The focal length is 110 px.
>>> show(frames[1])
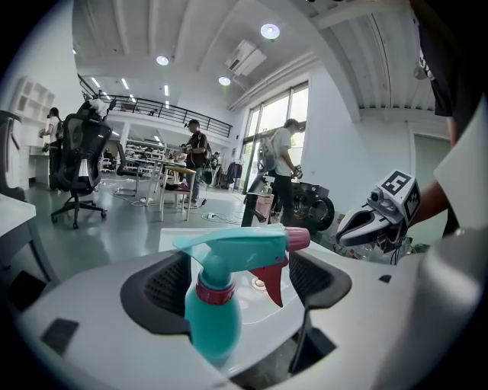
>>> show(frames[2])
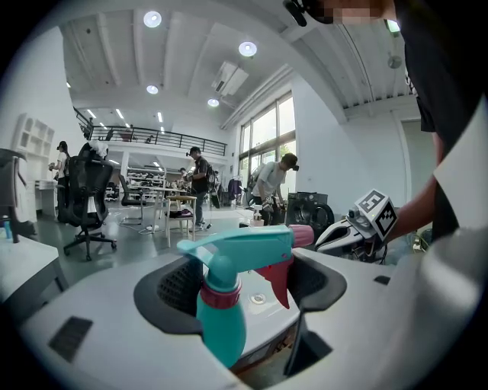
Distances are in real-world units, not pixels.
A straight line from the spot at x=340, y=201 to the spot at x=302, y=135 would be 6.5 feet long.
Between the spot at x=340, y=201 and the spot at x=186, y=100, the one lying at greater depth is the spot at x=186, y=100.
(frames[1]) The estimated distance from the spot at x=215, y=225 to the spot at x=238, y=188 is 14.4 feet.
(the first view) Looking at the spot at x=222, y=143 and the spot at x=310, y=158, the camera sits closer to the spot at x=310, y=158.
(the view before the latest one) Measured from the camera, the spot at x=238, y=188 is 19.5 feet away.
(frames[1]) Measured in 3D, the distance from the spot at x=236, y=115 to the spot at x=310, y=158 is 19.0 feet.
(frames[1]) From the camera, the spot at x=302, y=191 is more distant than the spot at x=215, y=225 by 1.4 feet.
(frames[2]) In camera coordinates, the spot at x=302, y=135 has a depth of 9.1 feet.
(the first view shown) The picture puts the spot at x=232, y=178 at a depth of 18.5 feet.
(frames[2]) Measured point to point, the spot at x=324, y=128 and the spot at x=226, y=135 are 19.9 feet apart.
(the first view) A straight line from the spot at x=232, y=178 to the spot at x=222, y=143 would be 8.1 feet long.
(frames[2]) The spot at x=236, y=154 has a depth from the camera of 20.8 feet.
